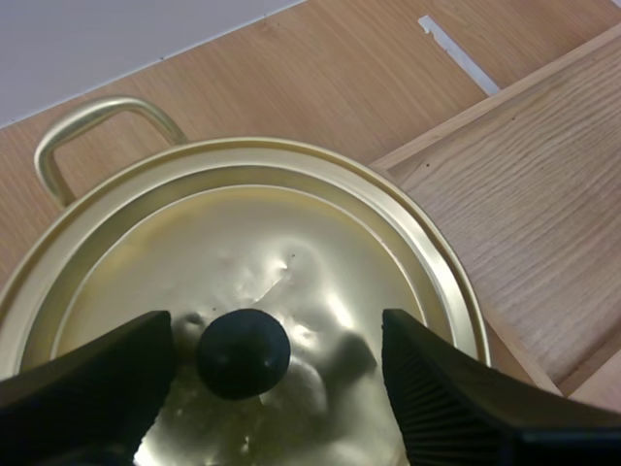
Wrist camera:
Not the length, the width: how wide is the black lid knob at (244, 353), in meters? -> 0.030 meters
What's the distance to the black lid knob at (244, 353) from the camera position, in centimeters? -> 11.9 centimeters
